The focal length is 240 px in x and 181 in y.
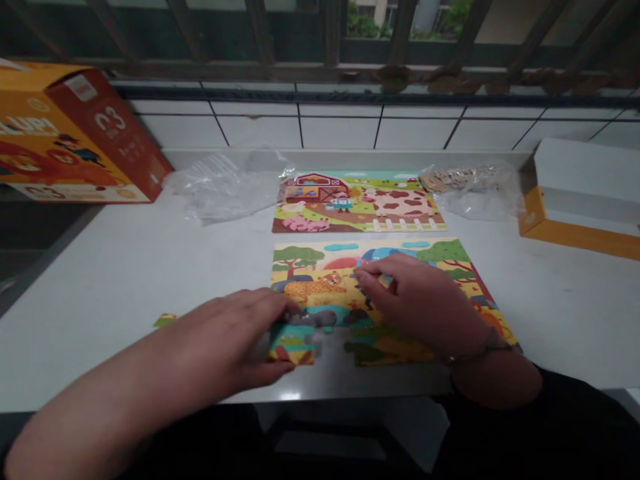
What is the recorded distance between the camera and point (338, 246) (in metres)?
0.391

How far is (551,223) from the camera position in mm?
350

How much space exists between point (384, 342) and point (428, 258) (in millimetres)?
180

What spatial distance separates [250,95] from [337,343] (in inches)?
20.22

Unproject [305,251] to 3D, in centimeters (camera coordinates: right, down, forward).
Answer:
(-2.2, 2.5, 38.4)

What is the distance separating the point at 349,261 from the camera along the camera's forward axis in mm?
368

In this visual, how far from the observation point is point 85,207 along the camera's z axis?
47.2 centimetres

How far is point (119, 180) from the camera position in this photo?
421 mm

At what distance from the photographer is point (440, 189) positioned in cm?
47.2

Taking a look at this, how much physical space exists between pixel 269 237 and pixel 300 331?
209mm

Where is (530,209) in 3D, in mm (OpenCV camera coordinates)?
(362, -70, 390)

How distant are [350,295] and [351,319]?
41mm

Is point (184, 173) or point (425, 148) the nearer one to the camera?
point (184, 173)

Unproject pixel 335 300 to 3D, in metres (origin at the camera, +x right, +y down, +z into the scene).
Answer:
(0.022, 0.110, 0.325)

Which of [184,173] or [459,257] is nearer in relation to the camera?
[459,257]

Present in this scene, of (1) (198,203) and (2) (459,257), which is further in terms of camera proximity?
(1) (198,203)

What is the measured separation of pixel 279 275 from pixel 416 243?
0.228 metres

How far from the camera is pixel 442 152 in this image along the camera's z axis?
497 millimetres

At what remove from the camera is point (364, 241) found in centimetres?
39.5

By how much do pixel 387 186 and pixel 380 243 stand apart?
19.6cm

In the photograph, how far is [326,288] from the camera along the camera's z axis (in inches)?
13.31
